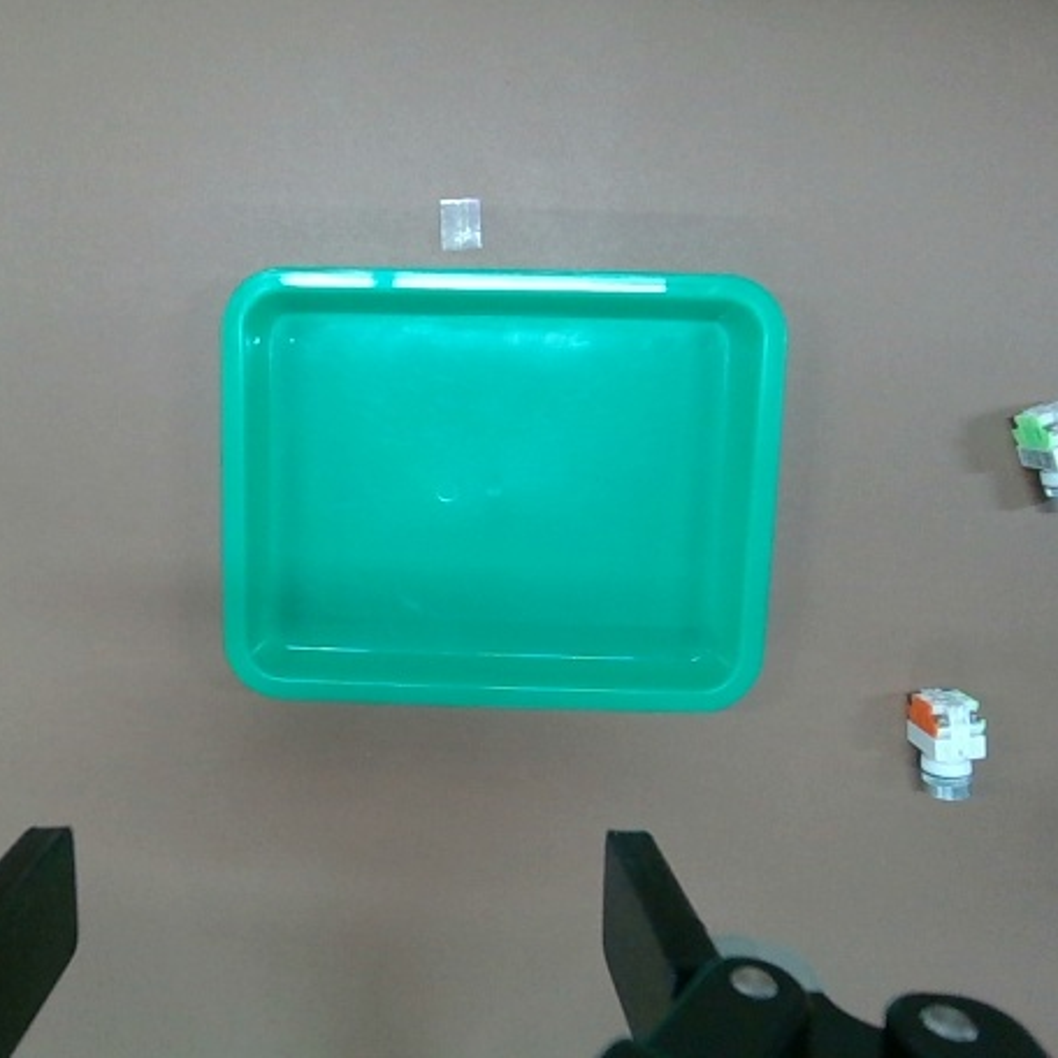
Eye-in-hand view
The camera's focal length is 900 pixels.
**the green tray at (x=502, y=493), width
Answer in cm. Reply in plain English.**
33.6 centimeters, roughly.

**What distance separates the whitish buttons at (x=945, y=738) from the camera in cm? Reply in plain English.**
Roughly 55.3 centimeters.

